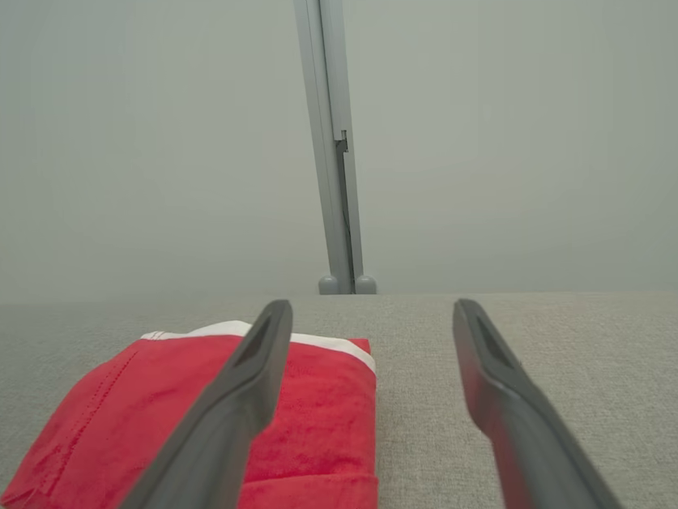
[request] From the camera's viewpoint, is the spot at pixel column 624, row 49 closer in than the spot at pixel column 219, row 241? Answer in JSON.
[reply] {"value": true}
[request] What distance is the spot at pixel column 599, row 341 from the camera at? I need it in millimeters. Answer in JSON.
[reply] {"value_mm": 304}
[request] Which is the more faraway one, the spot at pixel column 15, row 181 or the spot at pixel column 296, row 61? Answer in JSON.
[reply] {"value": "spot at pixel column 15, row 181"}
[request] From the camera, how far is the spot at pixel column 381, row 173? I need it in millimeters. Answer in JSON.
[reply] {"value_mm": 677}
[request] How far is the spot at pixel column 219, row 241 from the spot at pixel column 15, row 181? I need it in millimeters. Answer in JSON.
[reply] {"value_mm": 409}
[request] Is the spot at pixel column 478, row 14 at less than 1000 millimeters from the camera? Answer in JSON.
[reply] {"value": true}
